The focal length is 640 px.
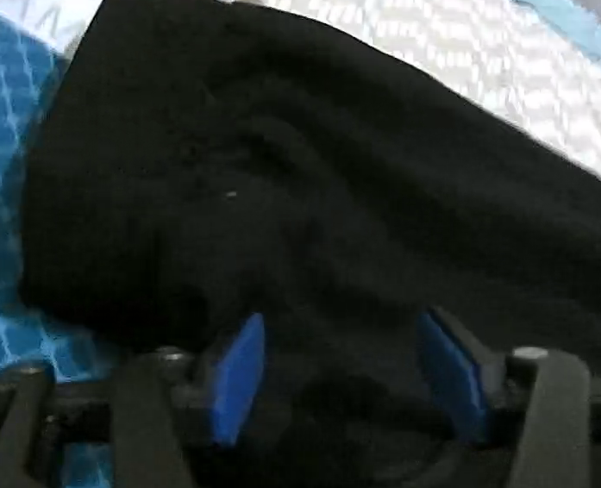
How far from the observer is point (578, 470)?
6.8cm

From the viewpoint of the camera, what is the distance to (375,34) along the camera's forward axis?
31.5 cm

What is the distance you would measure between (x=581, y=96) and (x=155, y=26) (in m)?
0.331

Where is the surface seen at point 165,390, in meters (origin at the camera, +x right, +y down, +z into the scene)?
(-0.021, 0.022, 0.095)

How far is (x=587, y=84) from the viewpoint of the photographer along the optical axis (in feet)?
1.402

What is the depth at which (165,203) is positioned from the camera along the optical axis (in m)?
0.166

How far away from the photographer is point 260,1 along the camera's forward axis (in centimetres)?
27.7

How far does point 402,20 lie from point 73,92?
0.222m

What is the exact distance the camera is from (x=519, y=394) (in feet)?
0.326

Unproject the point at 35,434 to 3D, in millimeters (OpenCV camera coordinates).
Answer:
(-36, 27, 81)

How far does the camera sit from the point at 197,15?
0.671 feet

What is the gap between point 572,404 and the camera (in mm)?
83

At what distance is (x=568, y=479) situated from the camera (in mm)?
66

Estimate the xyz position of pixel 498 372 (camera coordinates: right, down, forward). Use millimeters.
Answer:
(33, 22, 105)
